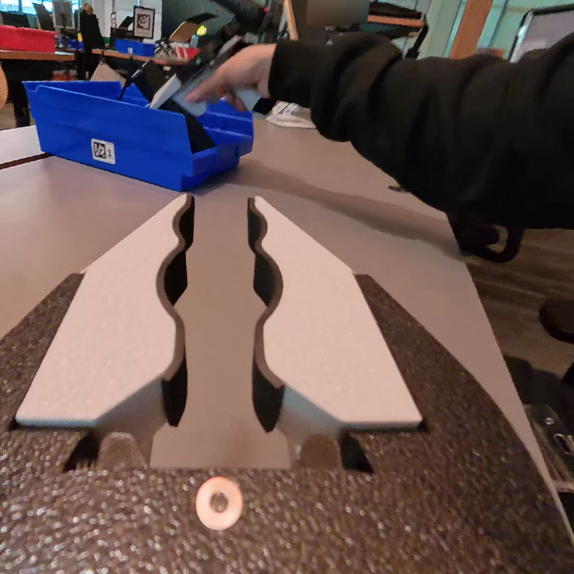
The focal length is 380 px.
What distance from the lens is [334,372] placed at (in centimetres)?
7.7

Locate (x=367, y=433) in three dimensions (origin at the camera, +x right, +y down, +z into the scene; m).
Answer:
(0.012, 0.023, 0.069)

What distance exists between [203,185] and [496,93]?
0.349 metres

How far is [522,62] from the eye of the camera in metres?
0.355

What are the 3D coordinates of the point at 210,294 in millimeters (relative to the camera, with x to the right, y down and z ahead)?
(-65, 4, 308)

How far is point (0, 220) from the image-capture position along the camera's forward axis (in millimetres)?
334

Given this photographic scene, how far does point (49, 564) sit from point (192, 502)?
0.018m

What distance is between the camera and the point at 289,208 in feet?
1.678

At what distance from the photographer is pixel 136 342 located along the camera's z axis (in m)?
0.075

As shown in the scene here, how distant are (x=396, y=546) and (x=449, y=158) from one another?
38.4 centimetres

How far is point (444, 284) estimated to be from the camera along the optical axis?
40.5cm

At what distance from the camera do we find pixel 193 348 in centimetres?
25.4

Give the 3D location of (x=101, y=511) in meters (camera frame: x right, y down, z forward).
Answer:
(-0.024, 0.028, 0.050)

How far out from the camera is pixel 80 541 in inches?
1.85

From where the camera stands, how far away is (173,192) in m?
0.480
